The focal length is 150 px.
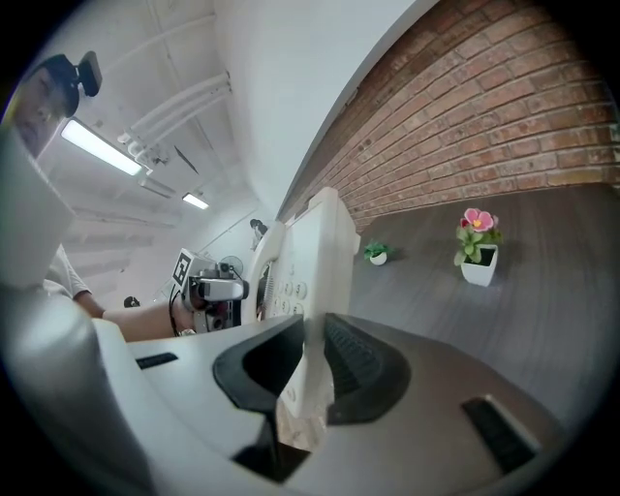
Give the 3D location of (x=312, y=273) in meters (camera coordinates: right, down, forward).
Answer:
(-0.002, 0.027, 0.120)

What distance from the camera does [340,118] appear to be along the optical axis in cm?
69.4

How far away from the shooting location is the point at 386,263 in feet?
1.659

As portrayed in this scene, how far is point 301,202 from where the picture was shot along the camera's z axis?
2.129 metres

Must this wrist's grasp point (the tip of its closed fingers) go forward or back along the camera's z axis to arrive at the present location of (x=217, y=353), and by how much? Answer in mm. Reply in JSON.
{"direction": "back", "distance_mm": 62}

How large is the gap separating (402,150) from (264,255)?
76.5 centimetres

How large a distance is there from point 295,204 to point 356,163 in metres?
1.641

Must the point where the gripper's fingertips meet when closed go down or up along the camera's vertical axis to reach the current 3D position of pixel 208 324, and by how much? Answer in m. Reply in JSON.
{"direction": "down", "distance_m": 0.084}

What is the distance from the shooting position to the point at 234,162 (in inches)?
119.61

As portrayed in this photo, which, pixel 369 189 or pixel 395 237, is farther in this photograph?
pixel 369 189

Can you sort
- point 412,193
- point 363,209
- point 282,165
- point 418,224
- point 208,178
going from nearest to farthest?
1. point 418,224
2. point 412,193
3. point 363,209
4. point 282,165
5. point 208,178

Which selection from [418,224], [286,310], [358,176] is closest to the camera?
[286,310]

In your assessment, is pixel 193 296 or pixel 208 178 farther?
pixel 208 178

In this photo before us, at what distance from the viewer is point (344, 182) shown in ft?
3.547

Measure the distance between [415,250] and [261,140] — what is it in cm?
182.3

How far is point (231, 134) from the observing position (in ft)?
6.947

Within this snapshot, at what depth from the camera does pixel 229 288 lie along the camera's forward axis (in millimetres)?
166

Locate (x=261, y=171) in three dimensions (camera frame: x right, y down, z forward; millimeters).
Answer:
(-915, -1184, 2241)

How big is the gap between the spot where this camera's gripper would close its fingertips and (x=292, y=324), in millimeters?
18

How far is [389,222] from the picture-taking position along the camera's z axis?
0.772 m

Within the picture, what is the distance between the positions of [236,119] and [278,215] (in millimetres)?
2634

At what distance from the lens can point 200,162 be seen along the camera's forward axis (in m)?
2.199

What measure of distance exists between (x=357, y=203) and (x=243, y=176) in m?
4.173

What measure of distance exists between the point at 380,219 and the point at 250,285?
0.921 meters

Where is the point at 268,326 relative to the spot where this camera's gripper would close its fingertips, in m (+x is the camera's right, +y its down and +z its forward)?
(-0.021, -0.001, -0.027)

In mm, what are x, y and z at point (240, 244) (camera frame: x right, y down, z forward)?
(-2431, 86, 4446)

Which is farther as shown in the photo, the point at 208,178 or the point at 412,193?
the point at 208,178
